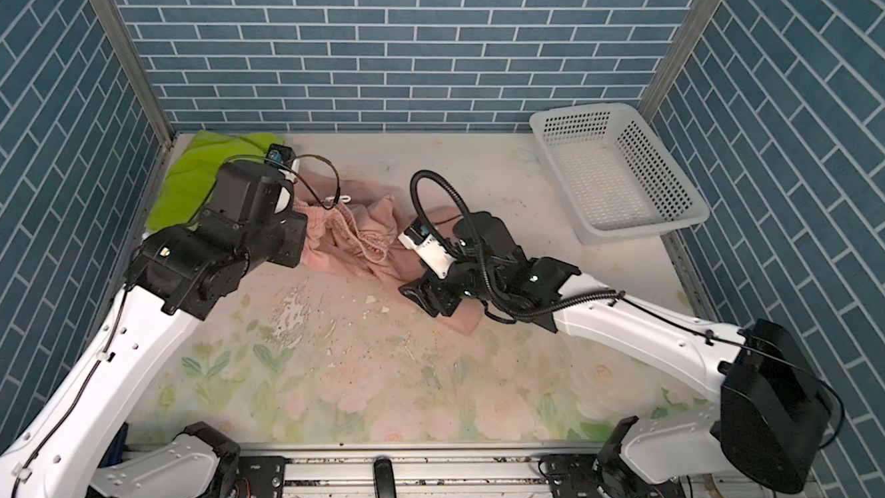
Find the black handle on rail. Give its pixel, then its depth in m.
(384, 478), 0.718 m
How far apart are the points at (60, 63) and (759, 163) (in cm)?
125.2
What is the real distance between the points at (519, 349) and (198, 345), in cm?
58.6
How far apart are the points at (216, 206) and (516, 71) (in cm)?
85.3
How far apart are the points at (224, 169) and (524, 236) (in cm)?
74.2
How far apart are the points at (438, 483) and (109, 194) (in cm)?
83.6
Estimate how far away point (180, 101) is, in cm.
122.0
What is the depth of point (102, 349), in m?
0.415
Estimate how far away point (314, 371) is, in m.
0.867
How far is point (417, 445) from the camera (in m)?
0.803
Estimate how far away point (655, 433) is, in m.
0.597
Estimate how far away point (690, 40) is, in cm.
106.0
